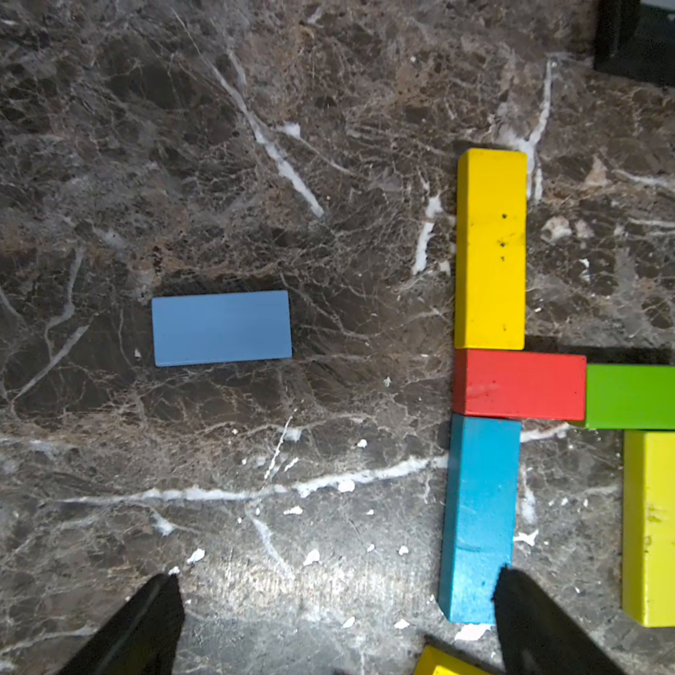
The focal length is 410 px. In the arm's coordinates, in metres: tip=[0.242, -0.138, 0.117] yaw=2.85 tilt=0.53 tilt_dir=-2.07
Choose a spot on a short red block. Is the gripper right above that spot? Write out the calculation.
Short red block: at (515, 386)
Going straight down, the gripper lands at: (307, 478)
Error right in the image ≈ 0.097 m
Error up in the image ≈ 0.042 m
Image right, in the arm's axes = (cos(yaw), sin(yaw)) = (cos(2.85), sin(2.85)) = (-0.958, 0.287)
Image up, in the arm's axes = (-sin(yaw), cos(yaw)) = (-0.287, -0.958)
Move = error right · image right + error up · image up = 0.097 · (-0.958, 0.287) + 0.042 · (-0.287, -0.958) = (-0.105, -0.012) m
Goal = tip + move = (0.242, -0.138) + (-0.105, -0.012) = (0.137, -0.150) m
Distance to move = √((-0.105)² + (-0.012)²) = 0.106 m
Lined up (within 0.02 m)? 0.106 ≥ 0.02, so no
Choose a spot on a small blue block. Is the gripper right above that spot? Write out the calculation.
Small blue block: at (233, 327)
Going straight down, the gripper lands at: (307, 478)
Error right in the image ≈ -0.034 m
Error up in the image ≈ 0.067 m
Image right, in the arm's axes = (cos(yaw), sin(yaw)) = (cos(2.85), sin(2.85)) = (-0.958, 0.287)
Image up, in the arm's axes = (-sin(yaw), cos(yaw)) = (-0.287, -0.958)
Move = error right · image right + error up · image up = -0.034 · (-0.958, 0.287) + 0.067 · (-0.287, -0.958) = (0.013, -0.074) m
Goal = tip + move = (0.242, -0.138) + (0.013, -0.074) = (0.255, -0.212) m
Distance to move = √(0.013² + (-0.074)²) = 0.075 m
Lined up (within 0.02 m)? 0.075 ≥ 0.02, so no
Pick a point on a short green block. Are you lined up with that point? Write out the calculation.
Short green block: at (637, 395)
Going straight down, the gripper lands at: (307, 478)
Error right in the image ≈ 0.159 m
Error up in the image ≈ 0.037 m
Image right, in the arm's axes = (cos(yaw), sin(yaw)) = (cos(2.85), sin(2.85)) = (-0.958, 0.287)
Image up, in the arm's axes = (-sin(yaw), cos(yaw)) = (-0.287, -0.958)
Move = error right · image right + error up · image up = 0.159 · (-0.958, 0.287) + 0.037 · (-0.287, -0.958) = (-0.163, 0.010) m
Goal = tip + move = (0.242, -0.138) + (-0.163, 0.010) = (0.079, -0.128) m
Distance to move = √((-0.163)² + 0.010²) = 0.163 m
Lined up (within 0.02 m)? 0.163 ≥ 0.02, so no
